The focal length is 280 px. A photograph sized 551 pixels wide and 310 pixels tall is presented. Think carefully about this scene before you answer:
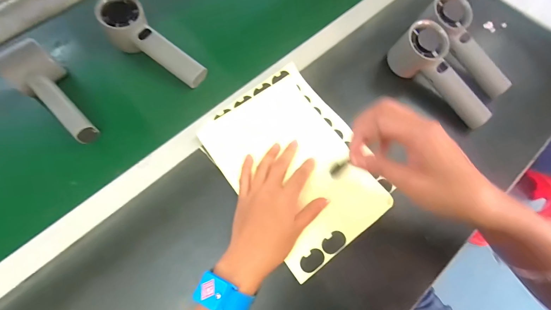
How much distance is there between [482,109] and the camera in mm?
373

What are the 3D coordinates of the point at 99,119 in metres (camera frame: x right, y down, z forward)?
(-0.227, -0.046, 0.364)

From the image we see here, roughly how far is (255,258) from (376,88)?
312 millimetres

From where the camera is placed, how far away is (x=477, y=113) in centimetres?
37.3

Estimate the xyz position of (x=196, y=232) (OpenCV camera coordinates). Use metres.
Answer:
(-0.100, 0.097, 0.355)

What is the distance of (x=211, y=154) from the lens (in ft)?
1.158

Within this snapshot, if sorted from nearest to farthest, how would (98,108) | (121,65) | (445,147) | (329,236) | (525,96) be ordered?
(445,147) < (329,236) < (98,108) < (121,65) < (525,96)

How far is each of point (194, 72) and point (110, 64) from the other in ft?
0.447

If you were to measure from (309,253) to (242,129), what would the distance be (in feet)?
0.563

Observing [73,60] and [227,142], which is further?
[73,60]

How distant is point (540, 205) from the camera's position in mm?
1050

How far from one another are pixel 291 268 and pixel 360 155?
15.1cm

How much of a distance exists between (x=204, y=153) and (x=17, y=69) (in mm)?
247

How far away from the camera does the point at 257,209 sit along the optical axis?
296 millimetres

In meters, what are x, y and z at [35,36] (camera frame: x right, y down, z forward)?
(-0.356, -0.176, 0.418)

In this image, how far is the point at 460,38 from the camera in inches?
15.37

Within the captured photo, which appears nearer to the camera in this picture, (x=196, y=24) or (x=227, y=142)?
(x=227, y=142)

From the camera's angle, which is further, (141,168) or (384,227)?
(384,227)

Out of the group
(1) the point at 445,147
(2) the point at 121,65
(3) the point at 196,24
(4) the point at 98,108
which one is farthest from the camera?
(3) the point at 196,24

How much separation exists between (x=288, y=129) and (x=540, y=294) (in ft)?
1.062

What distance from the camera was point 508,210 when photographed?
0.230m

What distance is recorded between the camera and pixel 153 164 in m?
0.351

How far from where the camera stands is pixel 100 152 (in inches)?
14.15
